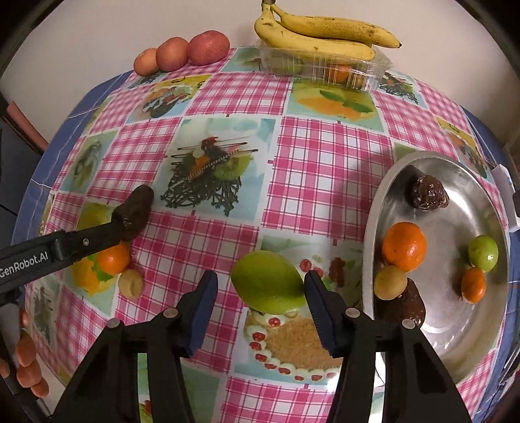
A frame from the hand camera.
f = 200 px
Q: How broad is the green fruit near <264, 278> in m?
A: 0.04
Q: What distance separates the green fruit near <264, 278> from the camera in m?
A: 0.11
